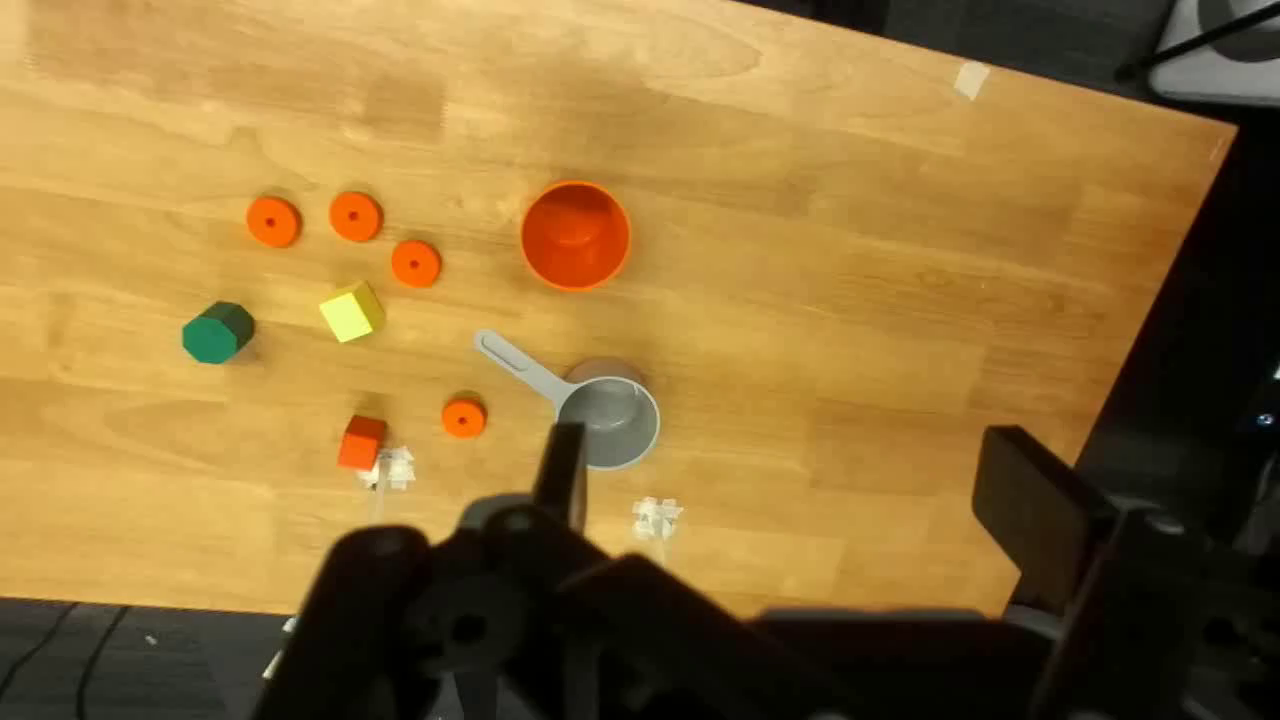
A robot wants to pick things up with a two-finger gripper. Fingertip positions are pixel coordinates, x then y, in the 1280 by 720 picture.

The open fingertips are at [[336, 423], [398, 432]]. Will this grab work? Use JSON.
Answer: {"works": true}

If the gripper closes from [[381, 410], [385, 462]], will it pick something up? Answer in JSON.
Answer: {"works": true}

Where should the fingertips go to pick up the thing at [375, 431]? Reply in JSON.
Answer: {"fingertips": [[335, 429], [395, 443]]}

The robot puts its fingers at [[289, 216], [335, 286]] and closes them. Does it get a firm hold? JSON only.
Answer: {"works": false, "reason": "finger_hits_object"}

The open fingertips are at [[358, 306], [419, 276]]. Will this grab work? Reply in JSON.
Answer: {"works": false, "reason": "finger_hits_object"}

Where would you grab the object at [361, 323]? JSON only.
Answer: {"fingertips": [[303, 308], [405, 307]]}

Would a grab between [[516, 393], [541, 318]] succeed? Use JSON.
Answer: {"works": true}

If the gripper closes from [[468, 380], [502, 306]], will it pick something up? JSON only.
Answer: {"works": false, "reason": "off_balance"}

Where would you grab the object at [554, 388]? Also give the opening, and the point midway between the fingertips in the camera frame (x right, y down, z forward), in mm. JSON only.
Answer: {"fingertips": [[525, 401], [552, 326]], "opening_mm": 70, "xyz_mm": [-85, 0, 597]}

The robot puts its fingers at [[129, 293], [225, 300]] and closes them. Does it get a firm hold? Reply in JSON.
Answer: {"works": false, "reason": "finger_hits_object"}

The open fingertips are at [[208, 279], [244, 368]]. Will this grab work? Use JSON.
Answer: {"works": true}

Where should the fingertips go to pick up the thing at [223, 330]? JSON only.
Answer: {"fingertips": [[194, 299], [256, 352]]}

